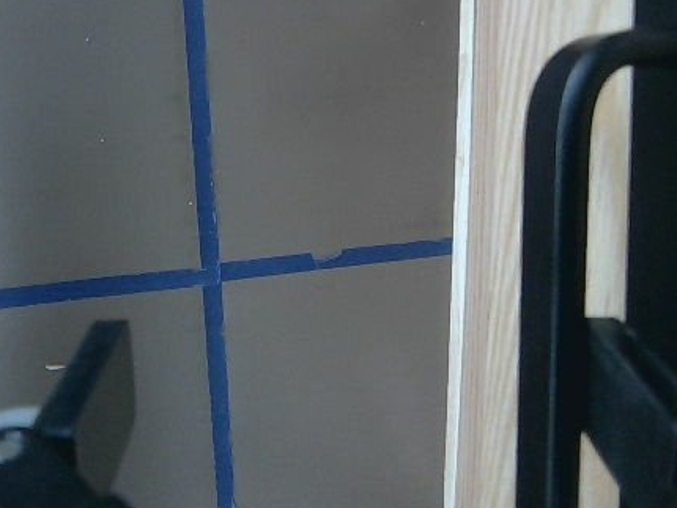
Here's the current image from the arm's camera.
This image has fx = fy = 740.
- lateral offset of the long black metal bar handle @ (553, 310) from the gripper fingers? Give it in cm. Reply in plain English.
- Probably 3.6 centimeters to the right.
- How far above or below the gripper's pointing line is the long black metal bar handle @ (553, 310) in the wrist camera image? Give it in cm. Reply in plain English.
- 1.7 centimeters up in the tool frame.
